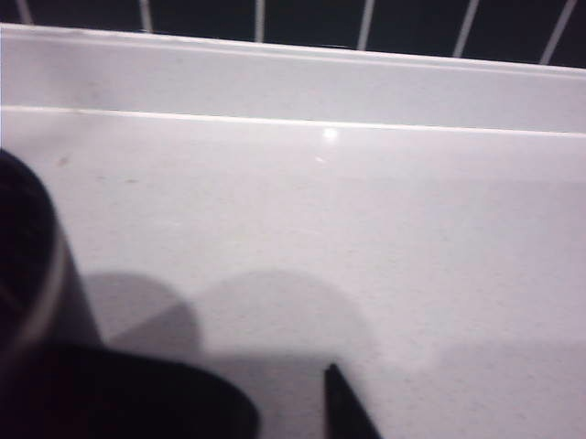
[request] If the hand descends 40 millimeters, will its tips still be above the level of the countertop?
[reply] yes
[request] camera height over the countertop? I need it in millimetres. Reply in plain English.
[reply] The lens's height over the countertop is 159 millimeters.
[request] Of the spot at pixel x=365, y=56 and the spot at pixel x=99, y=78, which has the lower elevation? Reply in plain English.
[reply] Of the spot at pixel x=365, y=56 and the spot at pixel x=99, y=78, the spot at pixel x=99, y=78 is lower.
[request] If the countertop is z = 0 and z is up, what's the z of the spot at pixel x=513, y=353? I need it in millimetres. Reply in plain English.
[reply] Relative to the countertop, the height of the spot at pixel x=513, y=353 is 0 millimeters.
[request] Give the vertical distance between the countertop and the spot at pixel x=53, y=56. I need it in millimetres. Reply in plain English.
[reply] The spot at pixel x=53, y=56 is 41 millimeters above the countertop.
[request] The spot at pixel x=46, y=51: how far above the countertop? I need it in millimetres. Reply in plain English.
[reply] The spot at pixel x=46, y=51 is 44 millimeters above the countertop.
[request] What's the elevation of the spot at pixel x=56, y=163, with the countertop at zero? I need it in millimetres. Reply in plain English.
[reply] Relative to the countertop, the height of the spot at pixel x=56, y=163 is 0 millimeters.
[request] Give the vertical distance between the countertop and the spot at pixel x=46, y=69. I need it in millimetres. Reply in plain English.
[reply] Relative to the countertop, the height of the spot at pixel x=46, y=69 is 32 millimeters.
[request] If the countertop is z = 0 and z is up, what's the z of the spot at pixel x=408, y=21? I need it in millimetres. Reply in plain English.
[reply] Measured up from the countertop, the spot at pixel x=408, y=21 is at 79 millimeters.
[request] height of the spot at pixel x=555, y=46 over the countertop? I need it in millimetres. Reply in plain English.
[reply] The spot at pixel x=555, y=46 is 71 millimeters above the countertop.
